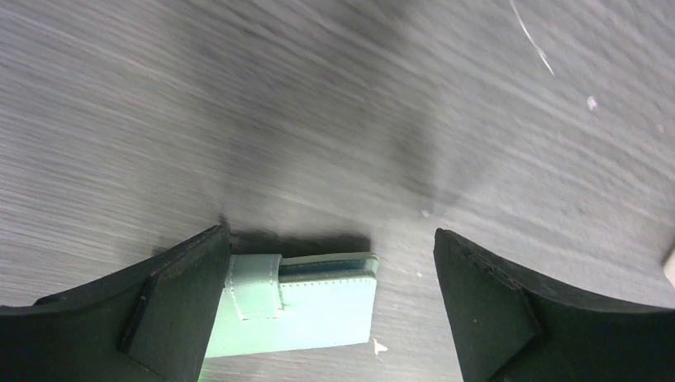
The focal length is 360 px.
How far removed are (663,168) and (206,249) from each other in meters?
0.190

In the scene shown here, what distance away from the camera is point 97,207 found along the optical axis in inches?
5.42

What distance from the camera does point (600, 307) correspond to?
0.204 ft

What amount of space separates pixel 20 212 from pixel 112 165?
0.046 meters

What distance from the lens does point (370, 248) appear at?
0.170m

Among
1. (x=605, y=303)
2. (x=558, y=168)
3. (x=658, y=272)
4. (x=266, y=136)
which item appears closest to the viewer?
(x=605, y=303)

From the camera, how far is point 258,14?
9.8 centimetres

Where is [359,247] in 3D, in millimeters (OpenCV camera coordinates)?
(10, 27, 168)

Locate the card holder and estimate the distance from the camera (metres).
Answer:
(317,307), 0.165 metres

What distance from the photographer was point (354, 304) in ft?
0.546

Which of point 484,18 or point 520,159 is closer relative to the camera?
point 484,18

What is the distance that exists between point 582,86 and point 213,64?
0.123m

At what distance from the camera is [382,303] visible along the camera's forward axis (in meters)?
0.203

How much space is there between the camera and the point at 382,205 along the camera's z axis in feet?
0.497

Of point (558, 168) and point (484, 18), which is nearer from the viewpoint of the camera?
point (484, 18)

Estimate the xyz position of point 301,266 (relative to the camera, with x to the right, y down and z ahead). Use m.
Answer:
(-0.016, 0.033, 0.156)

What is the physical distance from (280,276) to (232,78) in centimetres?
8.6

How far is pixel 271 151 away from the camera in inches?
5.04
